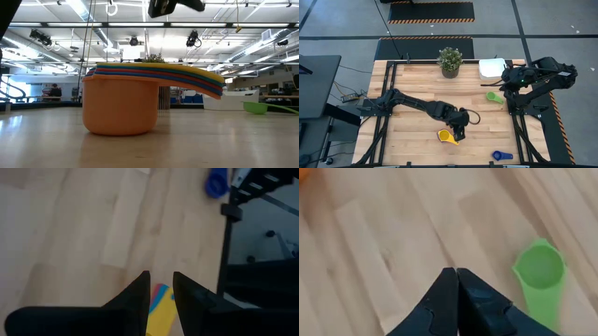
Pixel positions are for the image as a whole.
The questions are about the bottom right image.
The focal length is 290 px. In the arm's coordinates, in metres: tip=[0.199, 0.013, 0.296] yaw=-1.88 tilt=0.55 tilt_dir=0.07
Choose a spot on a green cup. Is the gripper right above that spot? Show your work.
Green cup: pixel (539, 272)
Spot straight below the gripper: (486, 273)
Offset right in the image: about 0.071 m
Offset up in the image: about 0.002 m
Image right, in the arm's axes = (cos(yaw), sin(yaw)) = (cos(-1.88), sin(-1.88)) = (-0.304, -0.953)
Image up, in the arm's axes = (-sin(yaw), cos(yaw)) = (0.953, -0.304)
Move = offset right * image right + offset up * image up = 0.071 * (-0.304, -0.953) + 0.002 * (0.953, -0.304) = (-0.020, -0.068) m
Goal = tip + move = (0.199, 0.013) + (-0.020, -0.068) = (0.179, -0.055) m
Distance to move = sqrt((-0.020)^2 + (-0.068)^2) = 0.071 m
Lined up (within 0.02 m)? 0.071 >= 0.02, so no
